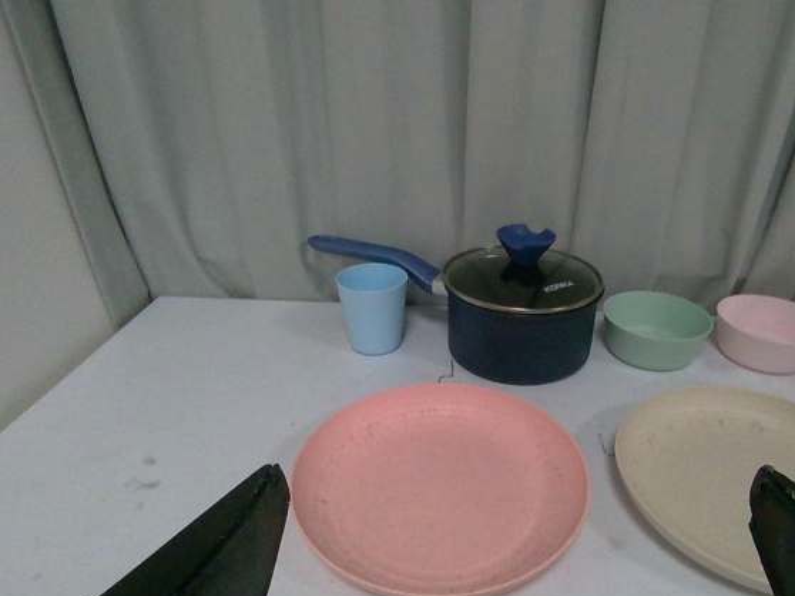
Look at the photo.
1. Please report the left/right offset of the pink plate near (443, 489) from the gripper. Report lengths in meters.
0.018 m to the left
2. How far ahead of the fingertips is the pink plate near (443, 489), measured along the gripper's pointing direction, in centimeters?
approx. 26.0 cm
